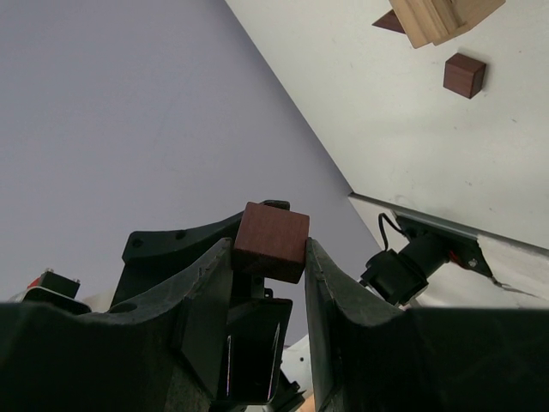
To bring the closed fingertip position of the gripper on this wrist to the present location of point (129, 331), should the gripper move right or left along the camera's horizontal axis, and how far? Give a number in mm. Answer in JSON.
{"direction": "left", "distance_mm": 17}

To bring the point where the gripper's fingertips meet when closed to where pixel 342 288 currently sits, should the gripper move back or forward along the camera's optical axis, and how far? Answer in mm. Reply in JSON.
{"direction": "back", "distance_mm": 60}

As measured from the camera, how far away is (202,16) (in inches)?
27.53

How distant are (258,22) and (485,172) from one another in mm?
455

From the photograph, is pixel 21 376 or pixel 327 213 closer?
pixel 21 376

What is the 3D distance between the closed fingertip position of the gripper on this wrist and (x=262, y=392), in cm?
8.5

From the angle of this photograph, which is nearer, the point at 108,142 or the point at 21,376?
the point at 21,376

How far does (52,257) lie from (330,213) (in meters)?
0.633

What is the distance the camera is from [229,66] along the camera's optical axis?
0.729 metres

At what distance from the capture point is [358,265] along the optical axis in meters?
0.890

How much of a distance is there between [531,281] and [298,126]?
1.760 feet

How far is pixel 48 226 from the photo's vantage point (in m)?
0.697

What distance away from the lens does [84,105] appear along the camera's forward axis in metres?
0.676

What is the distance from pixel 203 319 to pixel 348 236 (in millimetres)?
803

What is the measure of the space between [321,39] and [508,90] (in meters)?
0.266

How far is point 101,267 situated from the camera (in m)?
0.737

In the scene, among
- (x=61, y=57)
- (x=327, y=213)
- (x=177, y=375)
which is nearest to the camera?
(x=177, y=375)

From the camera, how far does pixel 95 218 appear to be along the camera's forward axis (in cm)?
71.6

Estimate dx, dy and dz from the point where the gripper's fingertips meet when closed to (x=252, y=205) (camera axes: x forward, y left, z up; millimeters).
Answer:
(4, 8, 18)

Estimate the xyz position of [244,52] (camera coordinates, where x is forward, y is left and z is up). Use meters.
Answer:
(0.731, 0.079, 0.330)

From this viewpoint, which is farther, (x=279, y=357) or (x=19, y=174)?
(x=19, y=174)

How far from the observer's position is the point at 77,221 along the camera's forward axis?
709 mm

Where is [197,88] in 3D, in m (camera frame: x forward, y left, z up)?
(0.722, 0.180, 0.248)

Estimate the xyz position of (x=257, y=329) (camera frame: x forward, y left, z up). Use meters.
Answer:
(0.146, 0.010, -0.054)

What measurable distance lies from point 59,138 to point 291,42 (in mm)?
500

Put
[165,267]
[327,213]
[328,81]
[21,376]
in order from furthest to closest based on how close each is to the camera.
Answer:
[327,213], [328,81], [165,267], [21,376]

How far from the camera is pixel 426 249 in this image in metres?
0.553
